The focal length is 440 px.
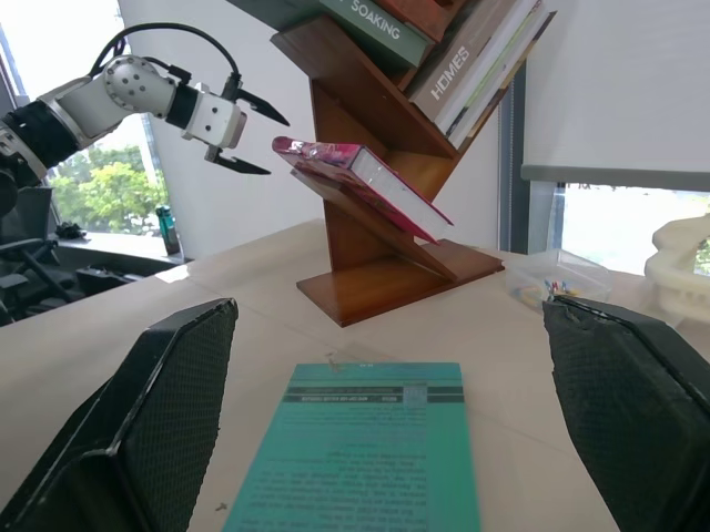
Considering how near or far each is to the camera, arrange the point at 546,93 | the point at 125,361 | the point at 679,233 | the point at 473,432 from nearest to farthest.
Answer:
1. the point at 125,361
2. the point at 473,432
3. the point at 679,233
4. the point at 546,93

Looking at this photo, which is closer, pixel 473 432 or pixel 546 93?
pixel 473 432

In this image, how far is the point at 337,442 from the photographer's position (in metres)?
0.34

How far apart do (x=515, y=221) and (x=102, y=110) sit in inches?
29.86

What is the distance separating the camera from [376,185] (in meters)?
0.45

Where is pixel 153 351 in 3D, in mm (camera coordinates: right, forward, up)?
(-32, 71, -14)

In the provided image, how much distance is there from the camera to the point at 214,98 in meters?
0.48

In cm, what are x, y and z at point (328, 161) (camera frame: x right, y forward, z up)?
(-2.1, 45.1, 10.7)

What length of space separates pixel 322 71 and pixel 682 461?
0.56 metres

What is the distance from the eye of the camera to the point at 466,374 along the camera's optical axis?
433 millimetres

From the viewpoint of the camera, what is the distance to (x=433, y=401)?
37.3 cm

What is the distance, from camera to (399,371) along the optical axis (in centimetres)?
41.6

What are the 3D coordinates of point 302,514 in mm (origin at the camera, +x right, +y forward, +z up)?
(-31, 286, -164)

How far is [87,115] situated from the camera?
1.447 feet

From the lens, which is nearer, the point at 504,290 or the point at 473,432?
the point at 473,432

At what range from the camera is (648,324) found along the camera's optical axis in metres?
0.07

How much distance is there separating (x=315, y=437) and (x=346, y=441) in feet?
0.09

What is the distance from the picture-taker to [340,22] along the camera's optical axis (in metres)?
0.43

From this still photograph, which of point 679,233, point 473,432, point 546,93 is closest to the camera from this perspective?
point 473,432

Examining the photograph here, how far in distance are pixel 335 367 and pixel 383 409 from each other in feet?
0.26

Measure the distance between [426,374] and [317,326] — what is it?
0.18 m

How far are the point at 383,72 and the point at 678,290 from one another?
388 millimetres

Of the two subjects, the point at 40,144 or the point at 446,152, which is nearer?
the point at 40,144
